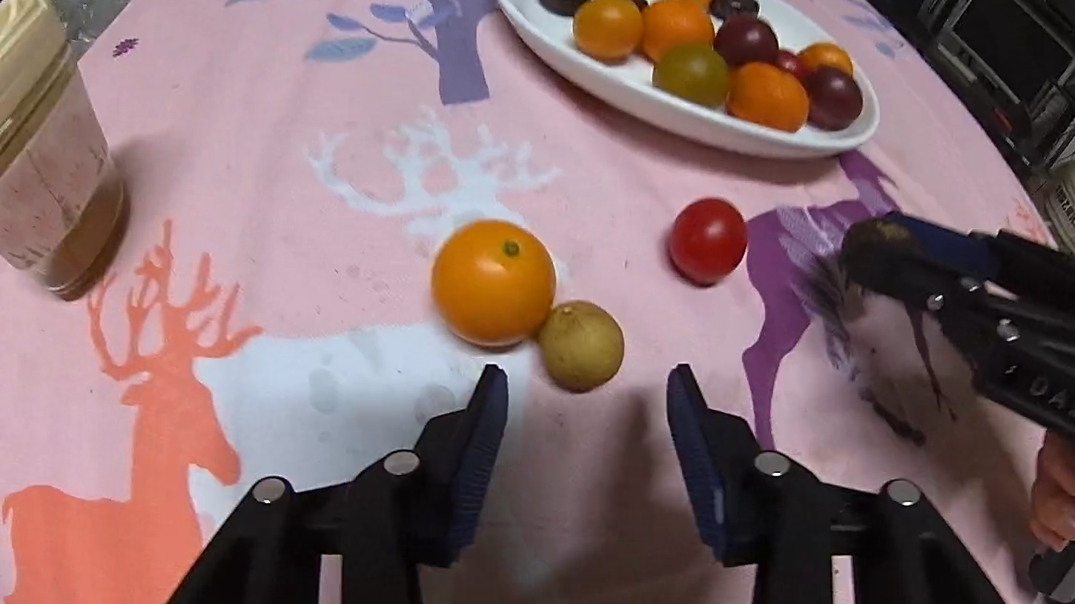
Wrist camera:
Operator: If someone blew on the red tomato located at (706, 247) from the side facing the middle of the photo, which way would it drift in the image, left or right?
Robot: Right.
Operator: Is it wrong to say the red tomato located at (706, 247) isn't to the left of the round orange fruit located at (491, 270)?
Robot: No.
